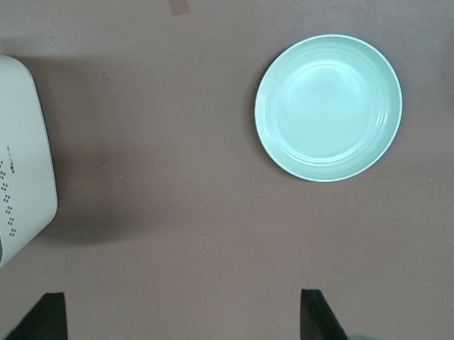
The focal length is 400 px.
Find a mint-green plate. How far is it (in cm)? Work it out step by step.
Position in the image: (328, 100)
Endpoints: (255, 108), (401, 108)
Apparent size = 401 - 255 = 146 px
Physical size ≈ 20.0 cm
Depth = focal length * physical size / apparent size = 400 * 20.0 / 146 = 54.8 cm
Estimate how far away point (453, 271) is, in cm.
60.4
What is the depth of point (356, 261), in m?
0.602
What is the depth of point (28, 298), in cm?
61.6
